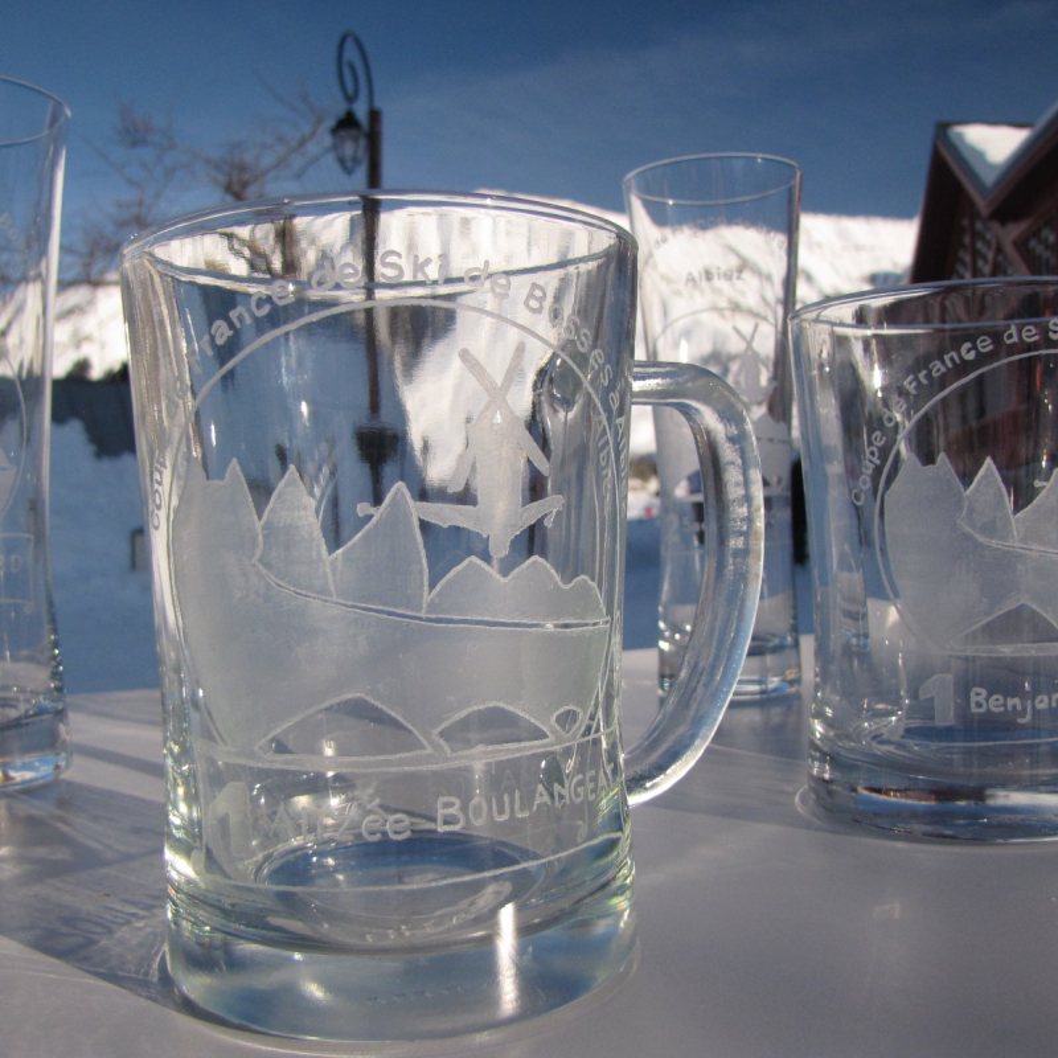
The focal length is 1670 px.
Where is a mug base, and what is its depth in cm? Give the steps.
Pixel: (409, 979)
Edge pixels: (183, 995), (635, 963)
Size in pixels = sqrt((635 - 183)^2 + (995 - 963)^2) = 453 px
Actual size ≈ 7.6 cm
Depth = focal length * actual size / size in pixels = 1670 * 7.6 / 453 = 28.0 cm
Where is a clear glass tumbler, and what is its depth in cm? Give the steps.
Pixel: (739, 341)
Edge pixels: (712, 155), (739, 698)
Size in pixels = sqrt((739 - 712)^2 + (698 - 155)^2) = 544 px
Actual size ≈ 19.8 cm
Depth = focal length * actual size / size in pixels = 1670 * 19.8 / 544 = 60.8 cm
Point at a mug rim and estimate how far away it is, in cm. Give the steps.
Pixel: (363, 196)
Edge pixels: (124, 244), (624, 228)
Size in pixels = sqrt((624 - 124)^2 + (244 - 228)^2) = 500 px
Actual size ≈ 8.7 cm
Depth = focal length * actual size / size in pixels = 1670 * 8.7 / 500 = 29.1 cm
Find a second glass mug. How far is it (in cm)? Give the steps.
Pixel: (407, 602)
Edge pixels: (394, 192), (414, 1038)
Size in pixels = sqrt((414 - 394)^2 + (1038 - 192)^2) = 846 px
Actual size ≈ 14.5 cm
Depth = focal length * actual size / size in pixels = 1670 * 14.5 / 846 = 28.6 cm
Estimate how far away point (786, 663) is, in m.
0.581
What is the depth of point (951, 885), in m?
0.349
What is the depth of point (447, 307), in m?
0.282
